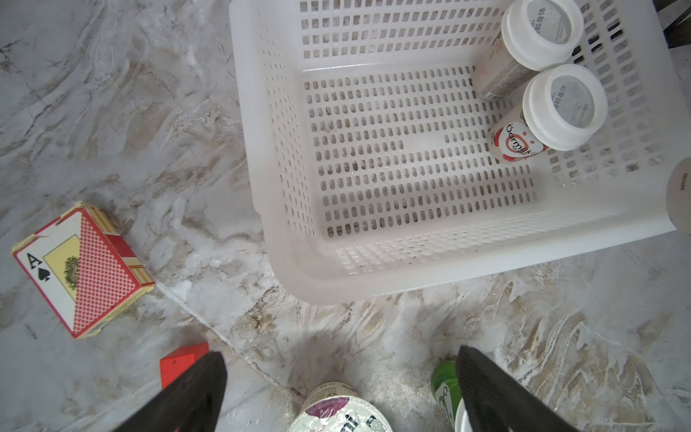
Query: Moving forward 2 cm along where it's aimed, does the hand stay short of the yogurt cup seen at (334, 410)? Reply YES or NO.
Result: YES
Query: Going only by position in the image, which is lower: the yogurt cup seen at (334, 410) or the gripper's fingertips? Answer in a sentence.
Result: In the image, the yogurt cup seen at (334, 410) appears lower than the gripper's fingertips.
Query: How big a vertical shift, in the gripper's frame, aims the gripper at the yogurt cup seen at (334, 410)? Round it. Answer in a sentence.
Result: For the arm to point straight at the yogurt cup seen at (334, 410), its up/down shift in the gripper's own frame is 11 cm down.
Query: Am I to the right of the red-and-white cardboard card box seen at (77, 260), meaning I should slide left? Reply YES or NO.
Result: YES
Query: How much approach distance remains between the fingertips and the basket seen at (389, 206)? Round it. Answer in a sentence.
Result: In the gripper's forward direction, the gap from the tips to the basket measures 18 cm.
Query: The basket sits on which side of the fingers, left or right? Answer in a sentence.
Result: For alignment with the basket, the direction of travel is right.
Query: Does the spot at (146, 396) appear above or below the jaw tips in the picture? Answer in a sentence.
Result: The spot at (146, 396) appears below the jaw tips in the picture.
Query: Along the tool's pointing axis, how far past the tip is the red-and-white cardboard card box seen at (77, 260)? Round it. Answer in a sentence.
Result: The along-axis distance from the fingertips to the red-and-white cardboard card box seen at (77, 260) works out to 11 cm.
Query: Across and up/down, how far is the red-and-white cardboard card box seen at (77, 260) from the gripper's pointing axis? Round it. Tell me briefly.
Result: The gripper should go 23 cm left and 3 cm down.
